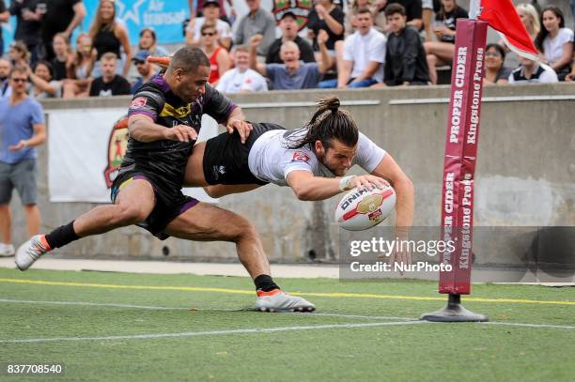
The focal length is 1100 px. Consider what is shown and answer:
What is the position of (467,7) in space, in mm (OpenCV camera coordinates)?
(2504, -2563, 15305)

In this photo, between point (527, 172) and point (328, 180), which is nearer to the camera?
point (328, 180)

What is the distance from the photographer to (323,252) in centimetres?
1402

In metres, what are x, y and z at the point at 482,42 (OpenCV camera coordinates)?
(1.24, -0.94, 6.99)

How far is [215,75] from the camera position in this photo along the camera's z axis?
15.8 metres

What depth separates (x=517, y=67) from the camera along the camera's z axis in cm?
1395

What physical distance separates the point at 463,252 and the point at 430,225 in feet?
19.9

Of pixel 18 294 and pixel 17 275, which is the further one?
pixel 17 275

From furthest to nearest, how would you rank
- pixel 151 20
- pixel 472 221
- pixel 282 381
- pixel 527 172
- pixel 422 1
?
pixel 151 20 > pixel 422 1 > pixel 527 172 > pixel 472 221 > pixel 282 381

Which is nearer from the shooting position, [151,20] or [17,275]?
[17,275]

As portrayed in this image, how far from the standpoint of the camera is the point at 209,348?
20.6 ft

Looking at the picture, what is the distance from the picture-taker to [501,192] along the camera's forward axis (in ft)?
41.9

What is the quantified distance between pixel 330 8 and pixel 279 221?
3197 mm

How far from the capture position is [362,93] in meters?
13.7

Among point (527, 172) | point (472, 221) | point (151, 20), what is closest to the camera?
point (472, 221)

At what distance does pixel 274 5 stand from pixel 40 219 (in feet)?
15.6

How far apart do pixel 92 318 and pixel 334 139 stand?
7.24 ft

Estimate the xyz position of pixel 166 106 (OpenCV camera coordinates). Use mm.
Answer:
(-917, -642, 8352)

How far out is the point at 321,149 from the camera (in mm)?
7555

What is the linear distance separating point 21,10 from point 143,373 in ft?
48.9

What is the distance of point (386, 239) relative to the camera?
1299 centimetres

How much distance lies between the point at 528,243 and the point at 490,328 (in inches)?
216

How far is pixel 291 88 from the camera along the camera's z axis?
1504 centimetres
